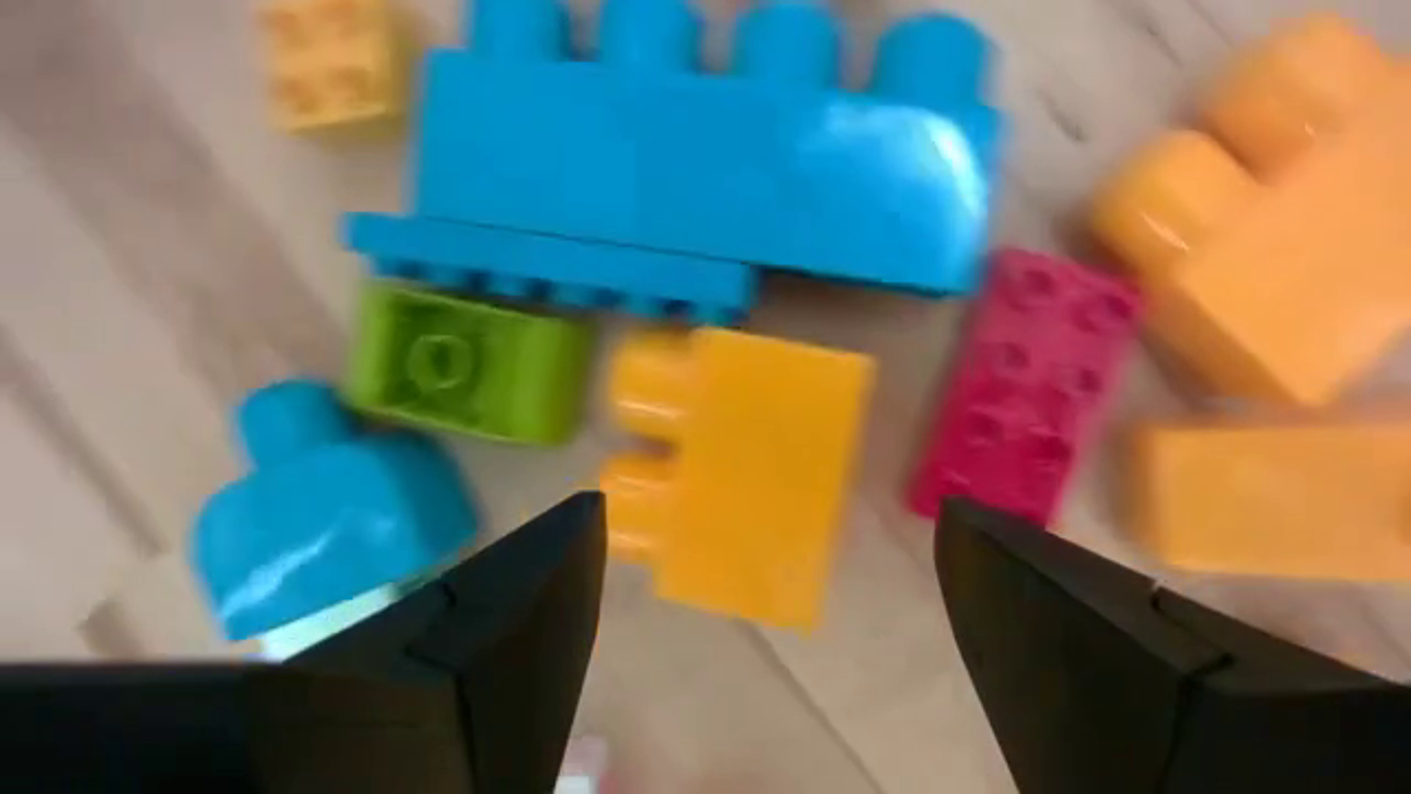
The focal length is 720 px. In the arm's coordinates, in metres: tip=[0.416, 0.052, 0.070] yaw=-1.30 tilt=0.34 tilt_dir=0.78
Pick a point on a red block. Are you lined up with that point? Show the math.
Red block: at (1026, 373)
Spot straight below the gripper: (793, 470)
Error right in the image ≈ 0.050 m
Error up in the image ≈ 0.022 m
Image right, in the arm's axes = (cos(yaw), sin(yaw)) = (cos(-1.30), sin(-1.30)) = (0.267, -0.964)
Image up, in the arm's axes = (-sin(yaw), cos(yaw)) = (0.964, 0.267)
Move = error right · image right + error up · image up = 0.050 · (0.267, -0.964) + 0.022 · (0.964, 0.267) = (0.035, -0.042) m
Goal = tip + move = (0.416, 0.052) + (0.035, -0.042) = (0.451, 0.010) m
Length of the move = √(0.035² + (-0.042)²) = 0.055 m
Lined up (within 0.02 m)? 0.055 ≥ 0.02, so no
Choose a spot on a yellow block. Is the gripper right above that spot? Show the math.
Yellow block: at (739, 464)
Spot straight below the gripper: (793, 470)
Error right in the image ≈ -0.012 m
Error up in the image ≈ 0.001 m
Image right, in the arm's axes = (cos(yaw), sin(yaw)) = (cos(-1.30), sin(-1.30)) = (0.267, -0.964)
Image up, in the arm's axes = (-sin(yaw), cos(yaw)) = (0.964, 0.267)
Move = error right · image right + error up · image up = -0.012 · (0.267, -0.964) + 0.001 · (0.964, 0.267) = (-0.002, 0.012) m
Goal = tip + move = (0.416, 0.052) + (-0.002, 0.012) = (0.414, 0.064) m
Length of the move = √((-0.002)² + 0.012²) = 0.012 m
Lined up (within 0.02 m)? 0.012 < 0.02, so yes
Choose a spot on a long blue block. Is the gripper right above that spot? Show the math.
Long blue block: at (686, 155)
Spot straight below the gripper: (793, 470)
Error right in the image ≈ -0.023 m
Error up in the image ≈ 0.069 m
Image right, in the arm's axes = (cos(yaw), sin(yaw)) = (cos(-1.30), sin(-1.30)) = (0.267, -0.964)
Image up, in the arm's axes = (-sin(yaw), cos(yaw)) = (0.964, 0.267)
Move = error right · image right + error up · image up = -0.023 · (0.267, -0.964) + 0.069 · (0.964, 0.267) = (0.060, 0.041) m
Goal = tip + move = (0.416, 0.052) + (0.060, 0.041) = (0.476, 0.093) m
Length of the move = √(0.060² + 0.041²) = 0.073 m
Lined up (within 0.02 m)? 0.073 ≥ 0.02, so no
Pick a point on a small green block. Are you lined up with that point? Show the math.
Small green block: at (464, 365)
Spot straight below the gripper: (793, 470)
Error right in the image ≈ -0.083 m
Error up in the image ≈ 0.023 m
Image right, in the arm's axes = (cos(yaw), sin(yaw)) = (cos(-1.30), sin(-1.30)) = (0.267, -0.964)
Image up, in the arm's axes = (-sin(yaw), cos(yaw)) = (0.964, 0.267)
Move = error right · image right + error up · image up = -0.083 · (0.267, -0.964) + 0.023 · (0.964, 0.267) = (0.000, 0.086) m
Goal = tip + move = (0.416, 0.052) + (0.000, 0.086) = (0.416, 0.138) m
Length of the move = √(0.000² + 0.086²) = 0.086 m
Lined up (within 0.02 m)? 0.086 ≥ 0.02, so no
